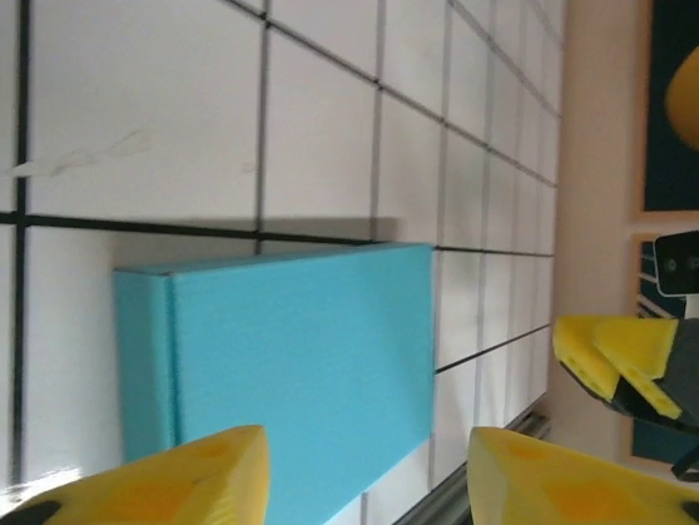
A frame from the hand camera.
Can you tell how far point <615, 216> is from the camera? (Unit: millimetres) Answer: 711
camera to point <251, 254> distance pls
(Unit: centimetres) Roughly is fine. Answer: 23
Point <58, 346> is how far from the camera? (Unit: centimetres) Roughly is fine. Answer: 16
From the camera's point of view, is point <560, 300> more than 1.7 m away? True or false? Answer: false
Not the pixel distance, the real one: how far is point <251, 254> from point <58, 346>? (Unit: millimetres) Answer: 90
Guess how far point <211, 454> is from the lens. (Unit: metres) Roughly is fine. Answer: 0.08
